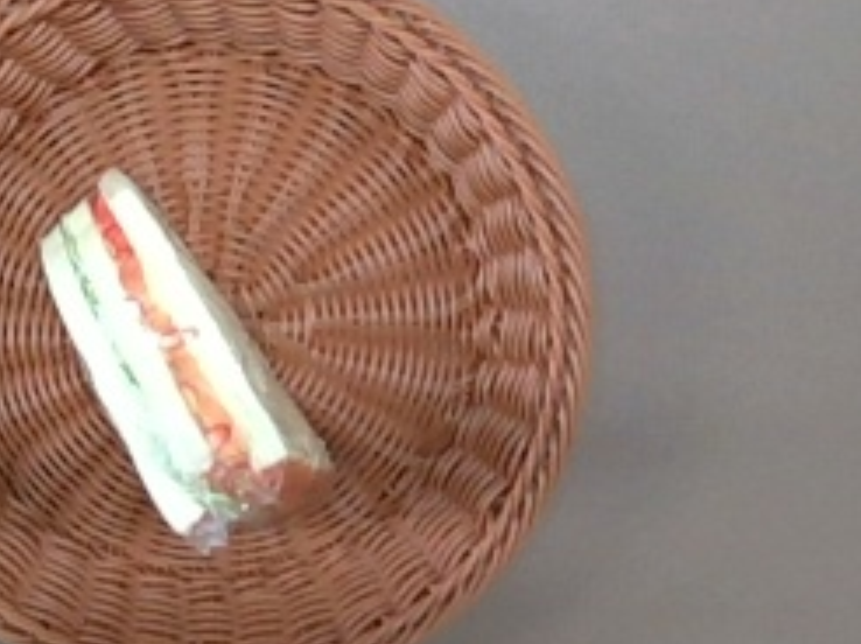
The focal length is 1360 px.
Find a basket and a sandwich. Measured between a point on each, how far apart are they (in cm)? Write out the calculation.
Basket: at (362, 183), depth ≈ 54.7 cm
Sandwich: at (222, 446), depth ≈ 45.6 cm
Gap in the image plane ≈ 11.7 cm
Depth gap = 54.7 − 45.6 = 9.1 cm
Straight-line distance = √(gap in the image plane² + depth gap²) = √(11.7² + 9.1²) = 14.8 cm
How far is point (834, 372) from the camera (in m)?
0.578
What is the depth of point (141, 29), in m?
0.519
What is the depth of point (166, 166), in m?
0.545
